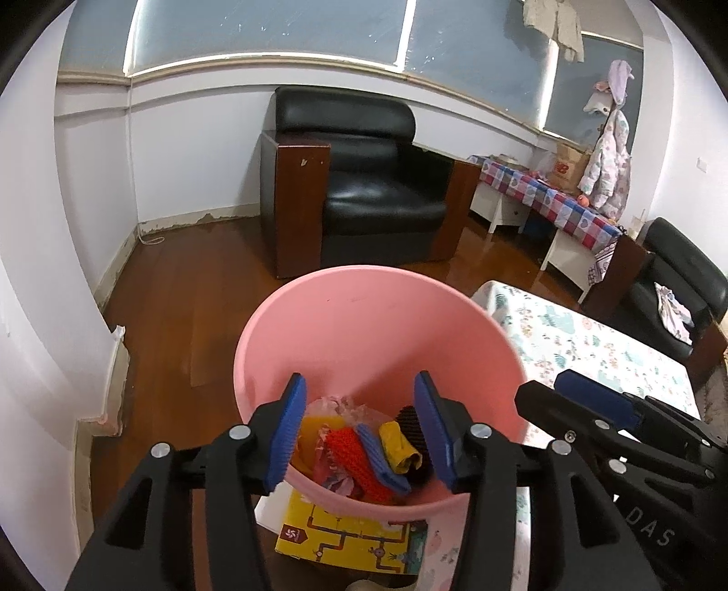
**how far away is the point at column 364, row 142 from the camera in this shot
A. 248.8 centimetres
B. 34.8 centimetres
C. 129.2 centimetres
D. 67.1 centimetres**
C

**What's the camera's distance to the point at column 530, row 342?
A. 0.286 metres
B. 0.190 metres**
A

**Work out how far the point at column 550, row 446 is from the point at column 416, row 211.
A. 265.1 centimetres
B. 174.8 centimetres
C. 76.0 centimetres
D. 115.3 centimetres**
D

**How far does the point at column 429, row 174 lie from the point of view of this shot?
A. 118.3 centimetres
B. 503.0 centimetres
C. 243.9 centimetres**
A

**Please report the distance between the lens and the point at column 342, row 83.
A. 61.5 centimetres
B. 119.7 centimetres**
B

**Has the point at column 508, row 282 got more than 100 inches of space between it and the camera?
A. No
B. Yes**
A

